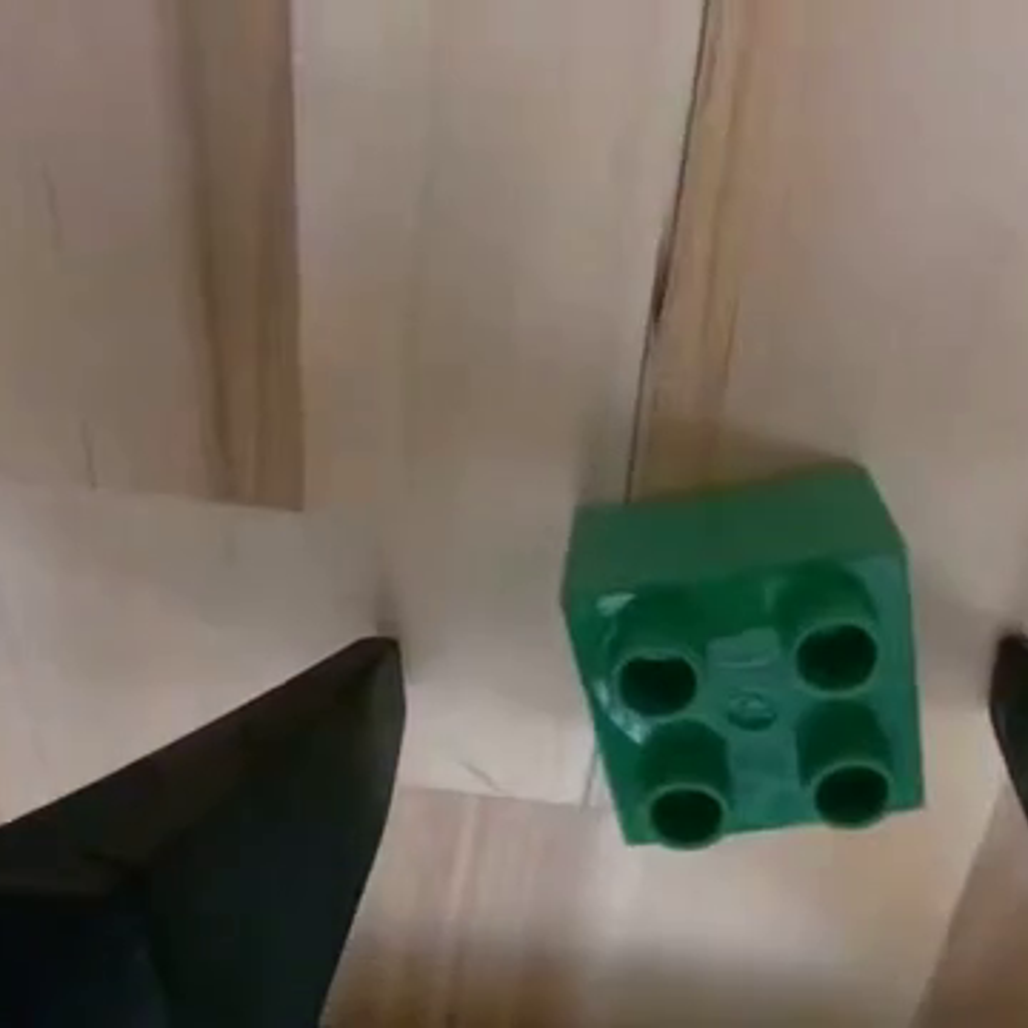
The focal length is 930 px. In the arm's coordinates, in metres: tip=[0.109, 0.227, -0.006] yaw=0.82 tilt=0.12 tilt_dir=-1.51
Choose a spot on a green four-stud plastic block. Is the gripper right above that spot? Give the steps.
Green four-stud plastic block: at (749, 655)
Where the gripper would land: (712, 672)
Offset right in the picture ≈ 0.003 m
Offset up in the picture ≈ 0.015 m
Picture right, in the arm's axes = (cos(yaw), sin(yaw)) = (cos(0.82), sin(0.82)) = (0.682, 0.731)
Picture up, in the arm's axes = (-sin(yaw), cos(yaw)) = (-0.731, 0.682)
Move = offset right × picture right + offset up × picture up = 0.003 × (0.682, 0.731) + 0.015 × (-0.731, 0.682) = (-0.009, 0.012) m
New position = tip + move = (0.109, 0.227) + (-0.009, 0.012) = (0.100, 0.239) m
Length of the move = √((-0.009)² + 0.012²) = 0.015 m
Lined up (within 0.02 m)? 0.015 < 0.02, so yes
